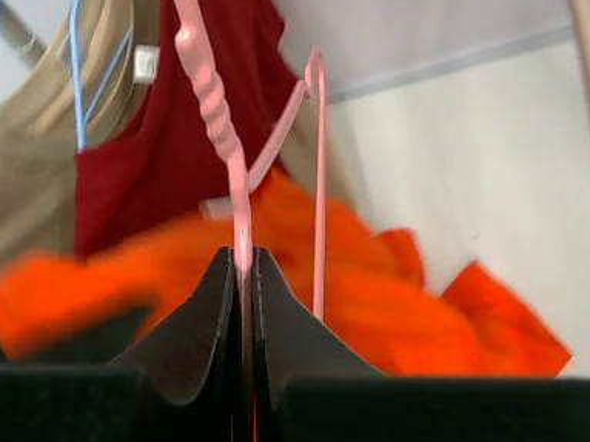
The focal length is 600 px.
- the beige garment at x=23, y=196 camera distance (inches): 14.9
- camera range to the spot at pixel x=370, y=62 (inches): 30.6
